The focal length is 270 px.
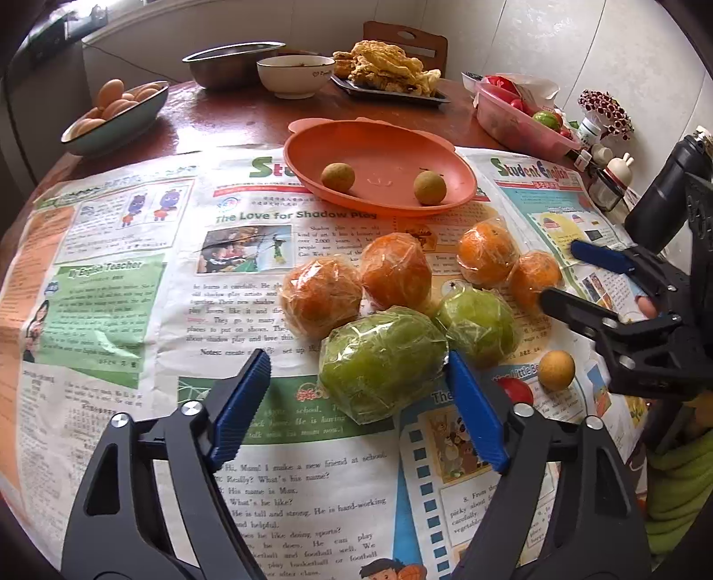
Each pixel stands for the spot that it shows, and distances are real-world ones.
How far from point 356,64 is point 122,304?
1.754 ft

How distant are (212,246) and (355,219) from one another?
9.8cm

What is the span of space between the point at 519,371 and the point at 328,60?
457 millimetres

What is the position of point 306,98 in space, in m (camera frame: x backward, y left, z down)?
(-0.329, 0.072, -0.272)

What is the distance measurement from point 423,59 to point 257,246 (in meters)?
1.261

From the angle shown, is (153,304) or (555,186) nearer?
(153,304)

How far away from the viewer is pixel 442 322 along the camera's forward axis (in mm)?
121

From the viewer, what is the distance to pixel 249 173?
0.201 meters

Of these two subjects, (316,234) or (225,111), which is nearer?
(316,234)

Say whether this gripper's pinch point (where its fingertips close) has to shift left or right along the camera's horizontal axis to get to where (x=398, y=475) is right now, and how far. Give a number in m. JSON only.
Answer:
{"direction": "right", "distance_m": 0.020}

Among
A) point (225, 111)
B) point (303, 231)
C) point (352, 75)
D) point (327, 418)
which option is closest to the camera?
point (327, 418)

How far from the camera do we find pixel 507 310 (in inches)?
4.74

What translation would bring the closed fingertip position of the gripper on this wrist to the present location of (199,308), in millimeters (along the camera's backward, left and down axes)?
(-3, 86, -22)

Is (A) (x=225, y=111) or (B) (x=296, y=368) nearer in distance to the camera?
(B) (x=296, y=368)

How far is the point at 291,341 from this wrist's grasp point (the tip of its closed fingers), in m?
0.033

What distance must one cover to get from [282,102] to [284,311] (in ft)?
1.110

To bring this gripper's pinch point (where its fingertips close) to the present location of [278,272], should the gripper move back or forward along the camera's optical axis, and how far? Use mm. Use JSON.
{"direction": "forward", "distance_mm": 25}

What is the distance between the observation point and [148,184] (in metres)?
0.181

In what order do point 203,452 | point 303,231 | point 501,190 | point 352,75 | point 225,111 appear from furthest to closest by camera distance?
point 352,75
point 225,111
point 501,190
point 303,231
point 203,452

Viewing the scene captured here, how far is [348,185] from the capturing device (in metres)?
0.191

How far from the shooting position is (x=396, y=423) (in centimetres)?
11.9

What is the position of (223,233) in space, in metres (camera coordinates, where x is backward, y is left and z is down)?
(-0.165, 0.087, -0.035)

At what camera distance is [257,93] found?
1.097 ft

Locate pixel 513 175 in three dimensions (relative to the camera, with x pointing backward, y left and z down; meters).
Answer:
(-0.284, -0.196, -0.137)

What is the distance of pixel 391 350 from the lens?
9.9cm

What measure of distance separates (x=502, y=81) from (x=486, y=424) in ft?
1.969

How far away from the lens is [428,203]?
201 millimetres
